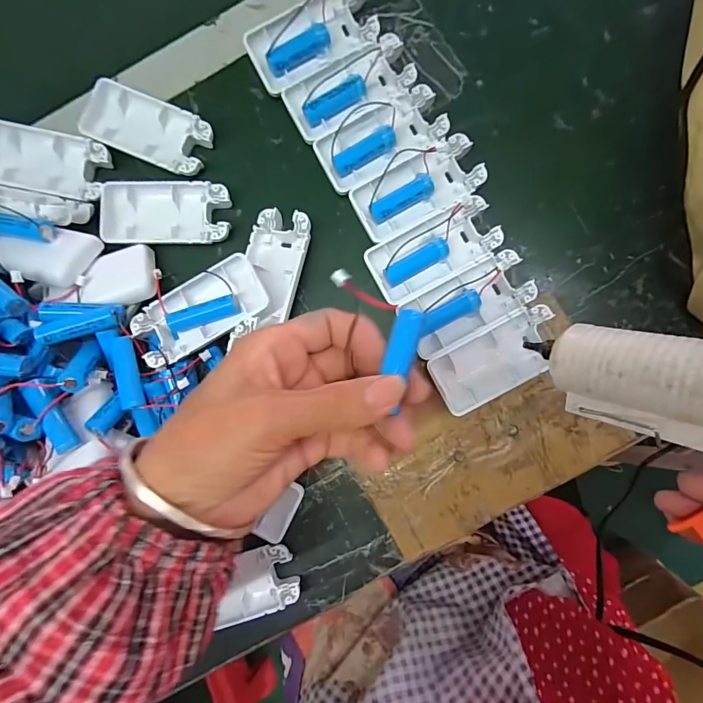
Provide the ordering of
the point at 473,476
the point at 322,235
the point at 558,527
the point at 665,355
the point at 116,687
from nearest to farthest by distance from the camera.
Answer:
the point at 116,687 → the point at 665,355 → the point at 473,476 → the point at 322,235 → the point at 558,527

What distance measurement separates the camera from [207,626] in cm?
16.9

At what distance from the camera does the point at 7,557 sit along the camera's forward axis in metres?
0.149

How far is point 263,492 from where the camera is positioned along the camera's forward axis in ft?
0.606

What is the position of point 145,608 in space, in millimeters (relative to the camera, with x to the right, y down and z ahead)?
(-77, 97, 150)

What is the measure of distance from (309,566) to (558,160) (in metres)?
0.355

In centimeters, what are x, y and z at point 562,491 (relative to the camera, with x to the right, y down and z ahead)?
(25.9, 17.2, 46.5)

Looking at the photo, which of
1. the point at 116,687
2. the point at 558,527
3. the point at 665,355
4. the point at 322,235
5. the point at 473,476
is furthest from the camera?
the point at 558,527

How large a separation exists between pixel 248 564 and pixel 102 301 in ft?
0.727

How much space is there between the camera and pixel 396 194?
29.2 cm

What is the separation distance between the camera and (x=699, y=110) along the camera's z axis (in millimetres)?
231

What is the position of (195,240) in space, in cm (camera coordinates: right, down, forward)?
(-11.2, -8.0, 30.3)

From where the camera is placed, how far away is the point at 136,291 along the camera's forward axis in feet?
0.989

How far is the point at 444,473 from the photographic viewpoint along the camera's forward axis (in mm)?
283

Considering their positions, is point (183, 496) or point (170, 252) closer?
point (183, 496)

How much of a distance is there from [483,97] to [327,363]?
9.73 inches

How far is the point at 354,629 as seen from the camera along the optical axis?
36.1 cm

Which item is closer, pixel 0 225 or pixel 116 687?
pixel 116 687

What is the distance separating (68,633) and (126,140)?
1.047 ft

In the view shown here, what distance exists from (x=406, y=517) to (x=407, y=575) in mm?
145

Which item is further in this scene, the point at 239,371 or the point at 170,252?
the point at 170,252

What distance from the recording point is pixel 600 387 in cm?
19.5
